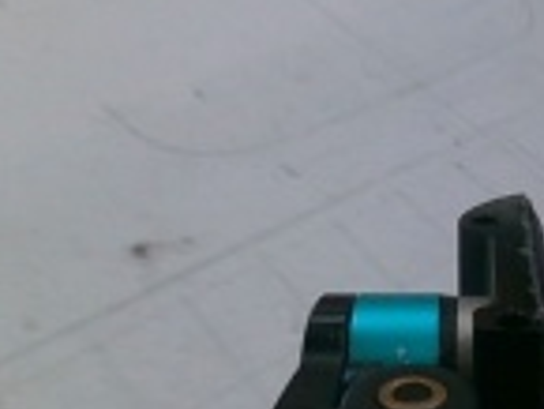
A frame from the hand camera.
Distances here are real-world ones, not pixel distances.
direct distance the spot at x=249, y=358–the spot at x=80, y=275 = 4 centimetres
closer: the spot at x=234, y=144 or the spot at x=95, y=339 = The spot at x=95, y=339
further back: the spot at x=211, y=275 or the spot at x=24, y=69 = The spot at x=24, y=69
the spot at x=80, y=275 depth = 19 centimetres
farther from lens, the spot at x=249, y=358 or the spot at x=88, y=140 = The spot at x=88, y=140
